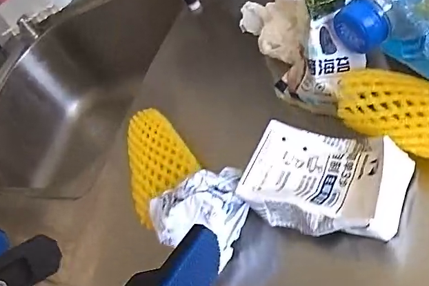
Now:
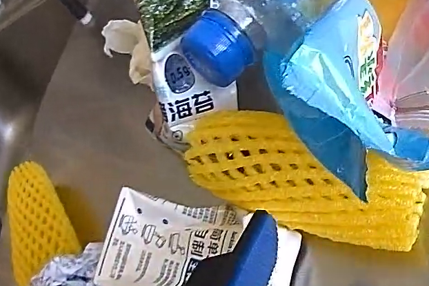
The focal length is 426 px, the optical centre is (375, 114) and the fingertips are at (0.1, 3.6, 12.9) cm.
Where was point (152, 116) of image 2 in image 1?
[285, 77]
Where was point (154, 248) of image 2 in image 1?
[293, 168]
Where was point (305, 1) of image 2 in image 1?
out of view
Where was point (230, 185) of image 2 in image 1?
[372, 116]
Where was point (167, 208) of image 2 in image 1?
[309, 138]
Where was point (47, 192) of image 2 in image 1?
[171, 131]
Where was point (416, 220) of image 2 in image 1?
out of view
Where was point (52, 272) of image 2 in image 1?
[196, 181]
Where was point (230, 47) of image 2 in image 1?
[375, 23]
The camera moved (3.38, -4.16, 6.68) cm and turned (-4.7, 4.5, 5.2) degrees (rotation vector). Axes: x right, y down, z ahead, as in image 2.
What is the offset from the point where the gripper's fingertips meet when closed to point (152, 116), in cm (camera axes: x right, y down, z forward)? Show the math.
Match in image 1: (285, 77)
Lens distortion: too large to triangulate
Depth ~ 20.5 cm
Right of the camera ~ -12.0 cm
Down from the camera ~ 0.1 cm
Offset = (right, down, depth) - fingertips = (-12.0, 0.1, 20.5) - (0.1, 3.6, 12.9) = (-12.1, -3.5, 7.6) cm
Would the fingertips close on that exact spot? no
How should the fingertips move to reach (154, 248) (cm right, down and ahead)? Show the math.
Match in image 1: (293, 168)
Lens distortion: too large to triangulate
Depth ~ 15.7 cm
Right of the camera ~ -9.4 cm
Down from the camera ~ 5.7 cm
Offset = (right, down, depth) - fingertips = (-9.4, 5.7, 15.7) - (0.1, 3.6, 12.9) = (-9.5, 2.1, 2.8) cm
Would the fingertips close on that exact spot? no
